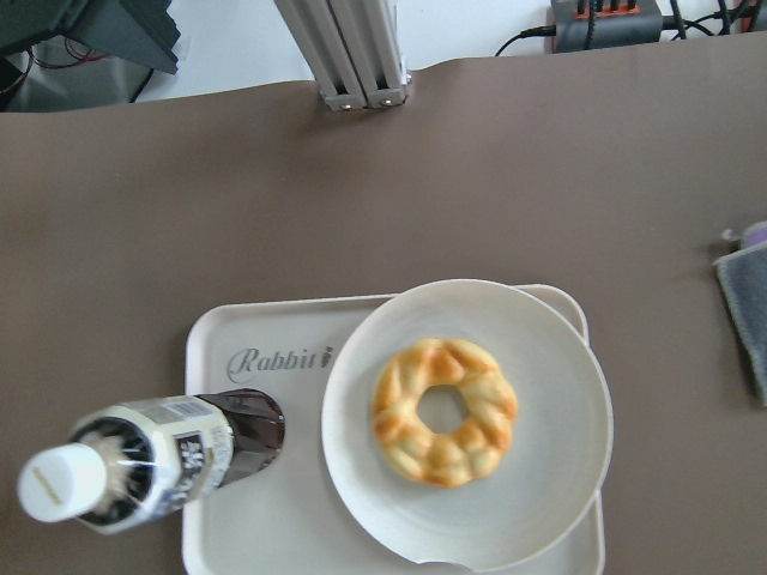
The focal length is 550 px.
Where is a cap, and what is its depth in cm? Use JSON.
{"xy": [62, 482], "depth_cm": 27.5}
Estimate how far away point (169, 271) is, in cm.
47.1
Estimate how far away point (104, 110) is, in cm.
50.5
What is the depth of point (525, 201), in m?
0.426
